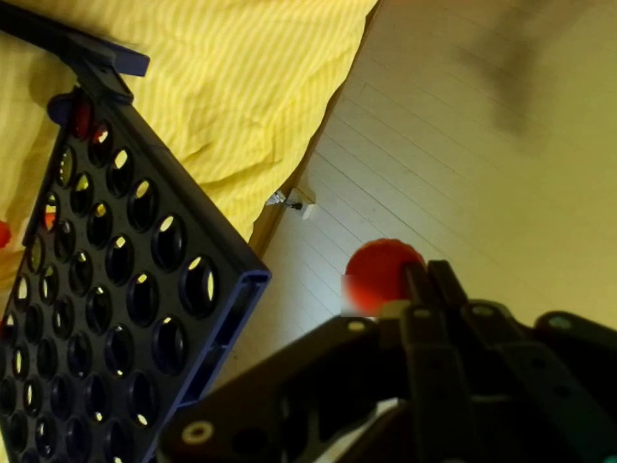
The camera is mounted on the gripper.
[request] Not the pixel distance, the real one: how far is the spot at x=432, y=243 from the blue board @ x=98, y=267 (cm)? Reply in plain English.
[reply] It's about 137.8cm.
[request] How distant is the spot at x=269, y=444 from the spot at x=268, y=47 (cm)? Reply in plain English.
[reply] Somewhere around 37.1cm.
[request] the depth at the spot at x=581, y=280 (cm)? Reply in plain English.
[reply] The depth is 127.0cm.
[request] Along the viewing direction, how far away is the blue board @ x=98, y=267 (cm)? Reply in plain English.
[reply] I'd estimate 27.6cm.
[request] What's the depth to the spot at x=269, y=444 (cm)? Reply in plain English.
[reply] I'd say 8.5cm.
